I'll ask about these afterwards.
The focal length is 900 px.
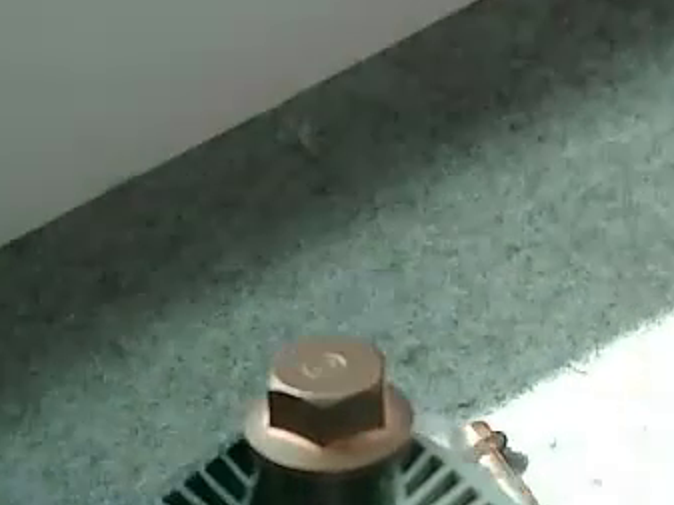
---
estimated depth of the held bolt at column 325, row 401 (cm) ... 11
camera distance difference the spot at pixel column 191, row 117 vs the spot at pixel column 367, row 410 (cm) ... 33
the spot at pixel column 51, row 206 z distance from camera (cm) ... 44
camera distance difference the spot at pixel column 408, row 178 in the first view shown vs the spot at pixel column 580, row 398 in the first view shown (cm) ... 9
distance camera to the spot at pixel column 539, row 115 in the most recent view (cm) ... 40
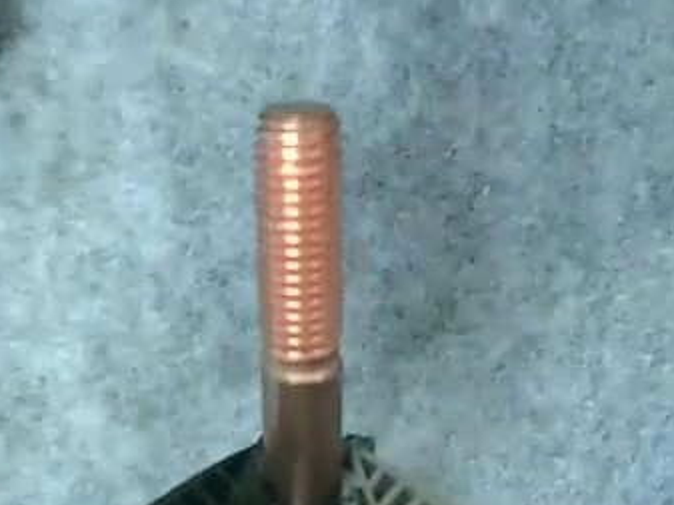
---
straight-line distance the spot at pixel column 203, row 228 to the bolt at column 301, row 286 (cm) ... 3
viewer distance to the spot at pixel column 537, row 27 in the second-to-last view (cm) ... 44
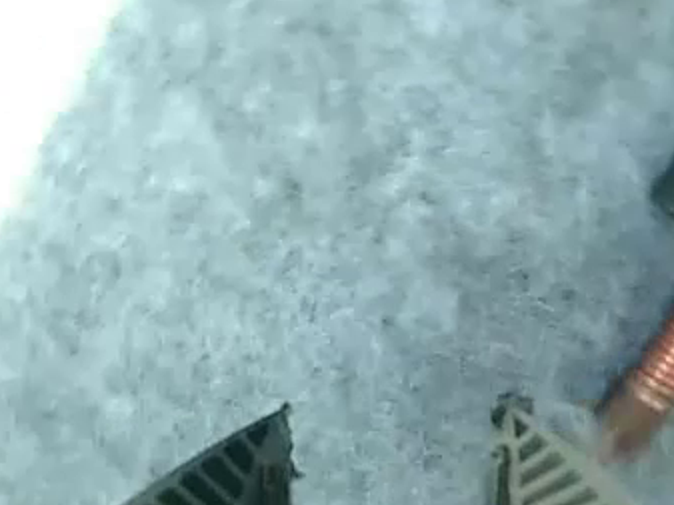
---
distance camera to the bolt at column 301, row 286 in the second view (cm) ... 11
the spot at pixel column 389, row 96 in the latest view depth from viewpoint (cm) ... 13
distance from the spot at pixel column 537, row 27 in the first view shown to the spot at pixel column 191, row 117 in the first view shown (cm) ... 17
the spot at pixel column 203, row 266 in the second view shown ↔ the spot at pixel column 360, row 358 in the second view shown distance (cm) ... 3
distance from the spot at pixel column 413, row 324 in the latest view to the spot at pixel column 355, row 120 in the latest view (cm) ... 4
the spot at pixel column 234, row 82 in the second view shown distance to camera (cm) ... 13
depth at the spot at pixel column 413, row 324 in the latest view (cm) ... 14
